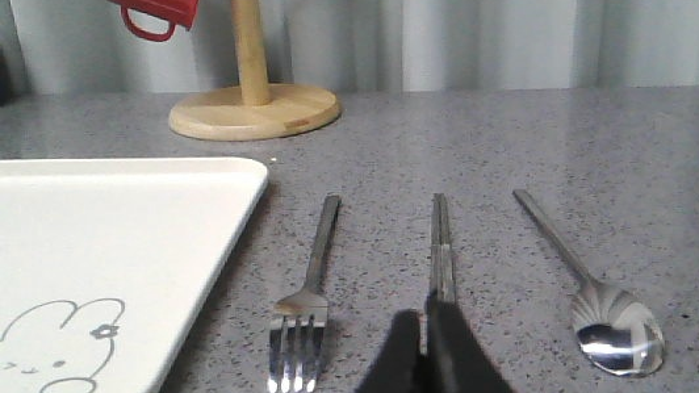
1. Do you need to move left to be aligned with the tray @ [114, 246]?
yep
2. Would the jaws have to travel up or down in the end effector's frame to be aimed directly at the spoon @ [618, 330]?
down
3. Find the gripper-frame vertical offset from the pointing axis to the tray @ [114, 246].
down by 90 mm
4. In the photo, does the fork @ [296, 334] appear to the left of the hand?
yep
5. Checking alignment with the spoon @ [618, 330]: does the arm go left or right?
right
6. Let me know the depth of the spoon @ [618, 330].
270 mm
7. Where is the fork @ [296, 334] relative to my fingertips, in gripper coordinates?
left by 53 mm; down by 81 mm; forward by 126 mm
